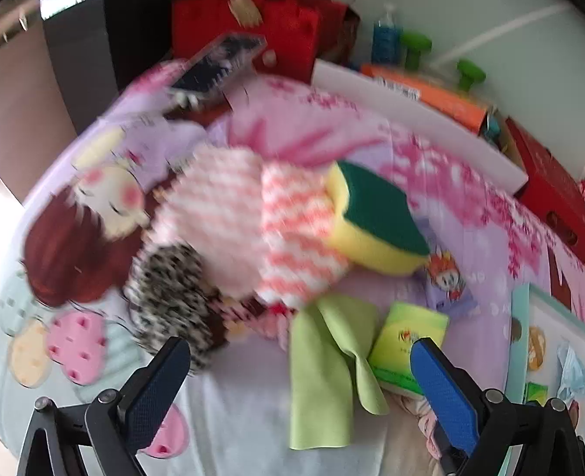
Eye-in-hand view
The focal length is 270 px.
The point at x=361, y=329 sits 6 inches from the camera.
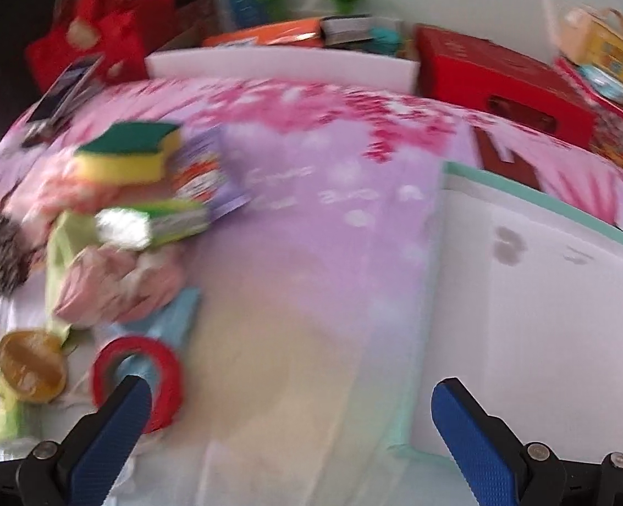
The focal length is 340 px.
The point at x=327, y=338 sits 8 inches from the camera.
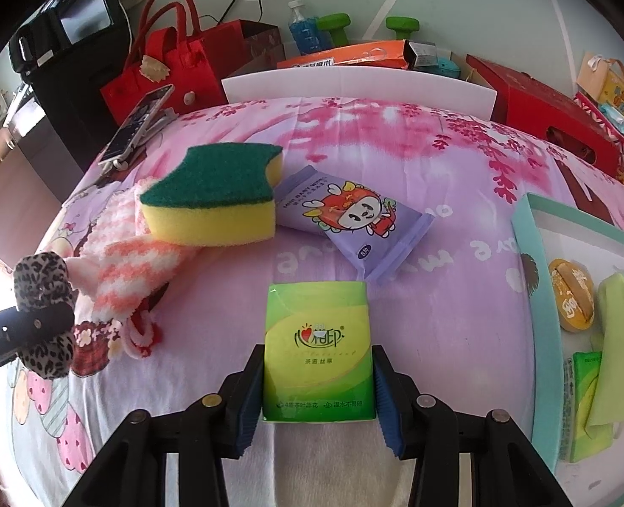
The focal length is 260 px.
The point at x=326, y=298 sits 4 inches from the camera.
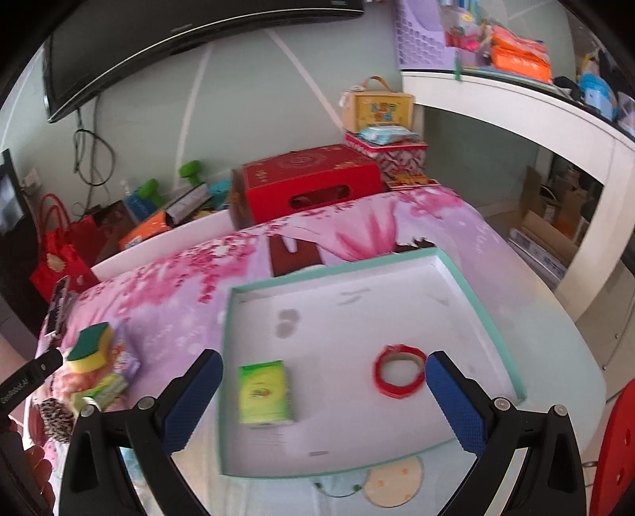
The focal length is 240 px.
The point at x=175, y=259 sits 17 inches from the camera.
